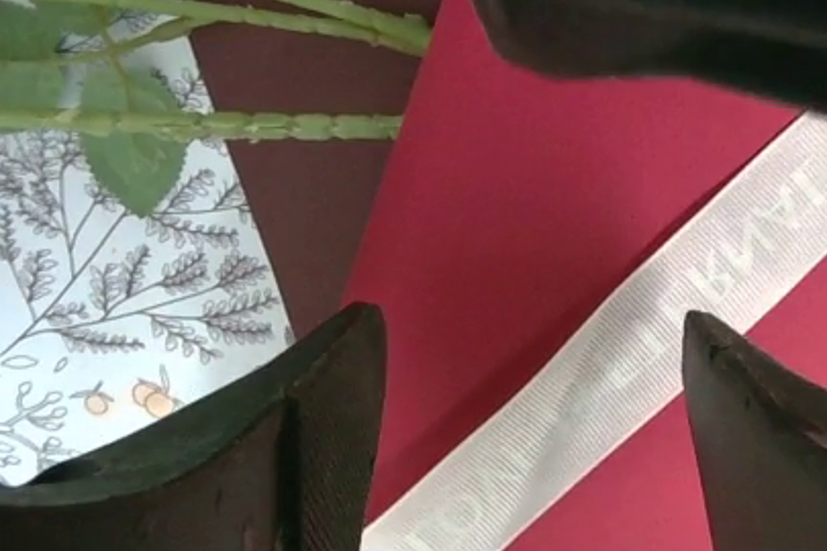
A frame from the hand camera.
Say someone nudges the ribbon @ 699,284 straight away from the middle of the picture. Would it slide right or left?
right
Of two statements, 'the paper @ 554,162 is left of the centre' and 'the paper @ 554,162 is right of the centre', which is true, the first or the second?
the second
